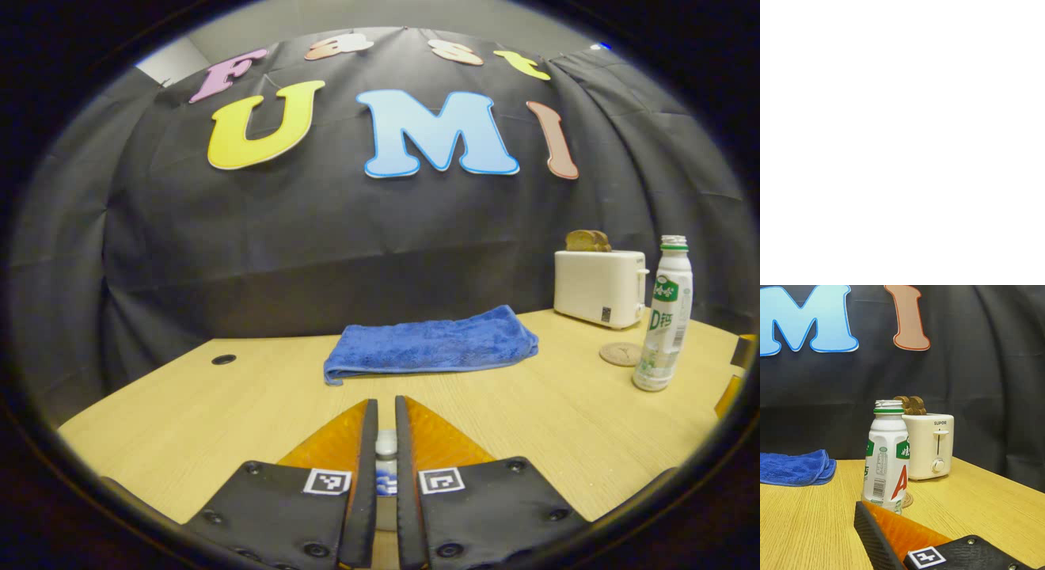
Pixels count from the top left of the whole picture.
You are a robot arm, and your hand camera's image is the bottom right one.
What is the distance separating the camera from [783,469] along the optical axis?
16.26 inches

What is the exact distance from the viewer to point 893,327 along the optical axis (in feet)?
2.126

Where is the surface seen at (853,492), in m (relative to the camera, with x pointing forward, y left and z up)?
(0.401, 0.088, -0.145)

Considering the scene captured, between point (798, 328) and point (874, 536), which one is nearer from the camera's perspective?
point (874, 536)

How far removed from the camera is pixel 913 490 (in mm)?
429

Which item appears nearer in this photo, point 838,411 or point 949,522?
point 949,522

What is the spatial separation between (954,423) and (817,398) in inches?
18.90

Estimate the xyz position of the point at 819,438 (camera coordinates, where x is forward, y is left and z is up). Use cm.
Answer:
(59.7, 24.3, -3.9)

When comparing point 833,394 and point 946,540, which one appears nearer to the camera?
point 946,540

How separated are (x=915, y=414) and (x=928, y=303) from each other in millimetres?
512

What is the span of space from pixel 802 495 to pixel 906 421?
0.275m

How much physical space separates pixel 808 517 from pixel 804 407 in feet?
1.303

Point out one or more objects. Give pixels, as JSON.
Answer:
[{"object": "white water bottle", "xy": [885, 459]}]

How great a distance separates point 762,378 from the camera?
0.500 metres

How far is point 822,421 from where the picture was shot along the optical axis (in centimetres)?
59.2

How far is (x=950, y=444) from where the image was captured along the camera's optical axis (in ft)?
1.623

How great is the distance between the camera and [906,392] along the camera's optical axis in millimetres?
690

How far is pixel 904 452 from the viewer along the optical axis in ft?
0.834
